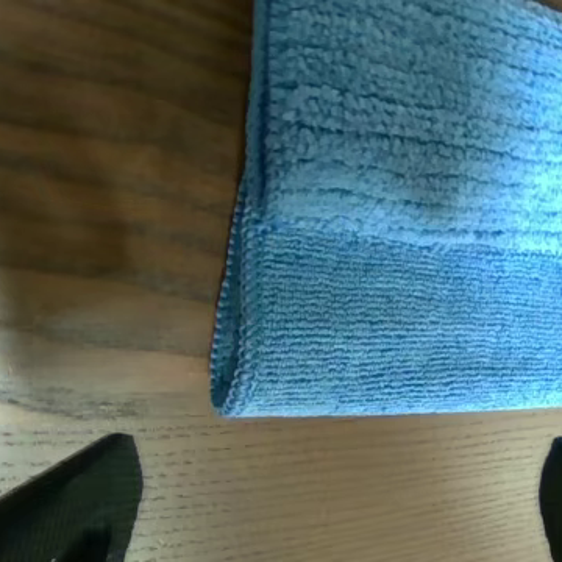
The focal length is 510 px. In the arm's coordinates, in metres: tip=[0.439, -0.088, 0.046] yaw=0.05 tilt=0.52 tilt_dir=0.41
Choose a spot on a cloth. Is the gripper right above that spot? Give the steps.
Cloth: at (531, 224)
Going straight down, the gripper lands at: (253, 369)
Error right in the image ~ 0.096 m
Error up in the image ~ 0.031 m
Image right, in the arm's axes = (cos(yaw), sin(yaw)) = (cos(0.05), sin(0.05)) = (0.999, 0.050)
Image up, in the arm's axes = (-sin(yaw), cos(yaw)) = (-0.050, 0.999)
Move = error right * image right + error up * image up = 0.096 * (0.999, 0.050) + 0.031 * (-0.050, 0.999) = (0.094, 0.036) m
Target = tip + move = (0.439, -0.088) + (0.094, 0.036) = (0.533, -0.052) m
Distance to move = sqrt(0.094**2 + 0.036**2) = 0.101 m
Lined up (within 0.02 m)? 0.101 >= 0.02, so no
